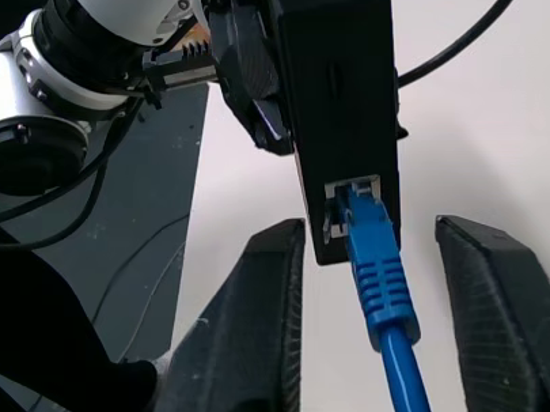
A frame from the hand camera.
**Question:** Out of the spot at pixel (x=520, y=301) and the spot at pixel (x=375, y=252), which one is the farther away?
**Answer:** the spot at pixel (x=375, y=252)

**Question:** Does the spot at pixel (x=74, y=82) lie beyond 700 mm of the camera? True or false?
**Answer:** false

**Question:** Guess how far the spot at pixel (x=266, y=339) is from the lens. Measure in mm.
**Answer:** 65 mm

**Question:** Does the spot at pixel (x=371, y=172) lie beyond 60 mm of the camera? True or false?
**Answer:** true

**Question:** Depth of the spot at pixel (x=292, y=123) from the viewer (mm)?
**Answer:** 112 mm

**Question:** What's the depth of the spot at pixel (x=257, y=139) in this frame (mm)?
**Answer:** 140 mm

**Question:** Give an estimate of the distance between the spot at pixel (x=266, y=339) and the spot at pixel (x=74, y=82). Measure in mm.
**Answer:** 246 mm

